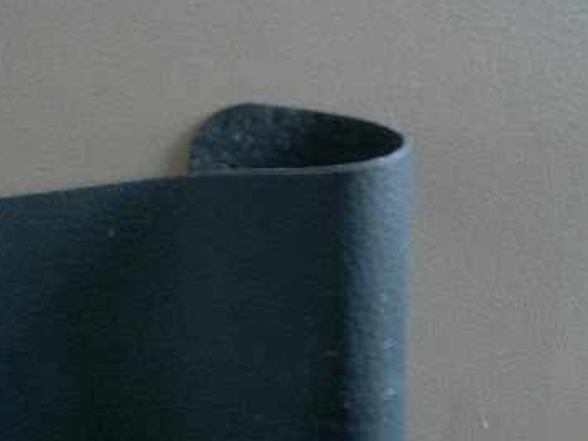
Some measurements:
[request] depth from camera for the spot at pixel (x=173, y=226)
A. 58cm
B. 119cm
C. 14cm
D. 29cm
[reply] C
[request] Can you tell how far the spot at pixel (x=504, y=45) is from the camera?
A. 14cm
B. 9cm
[reply] A
[request] Please tell me the depth of the spot at pixel (x=218, y=310) as seen from the camera.
A. 27cm
B. 14cm
[reply] B
[request] Estimate depth: the spot at pixel (x=91, y=244).
A. 8cm
B. 14cm
[reply] B
